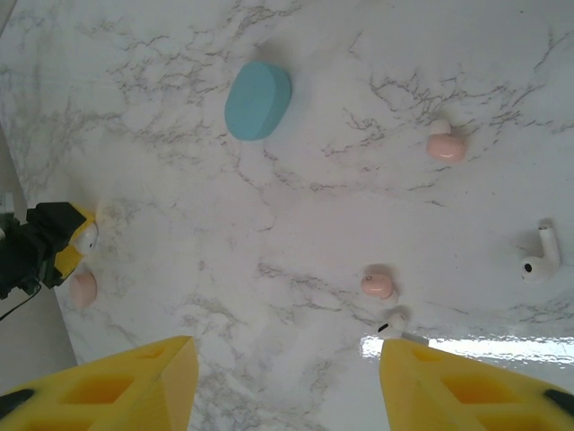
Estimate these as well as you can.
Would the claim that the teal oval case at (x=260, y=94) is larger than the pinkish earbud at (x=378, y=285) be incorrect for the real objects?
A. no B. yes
A
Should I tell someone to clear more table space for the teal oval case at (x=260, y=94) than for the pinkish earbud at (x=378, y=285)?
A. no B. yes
B
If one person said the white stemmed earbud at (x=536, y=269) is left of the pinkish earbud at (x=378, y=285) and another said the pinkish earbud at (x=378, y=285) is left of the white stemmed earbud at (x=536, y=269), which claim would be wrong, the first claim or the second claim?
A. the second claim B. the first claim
B
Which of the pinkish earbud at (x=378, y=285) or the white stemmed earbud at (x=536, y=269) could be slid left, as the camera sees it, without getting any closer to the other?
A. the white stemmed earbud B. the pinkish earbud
B
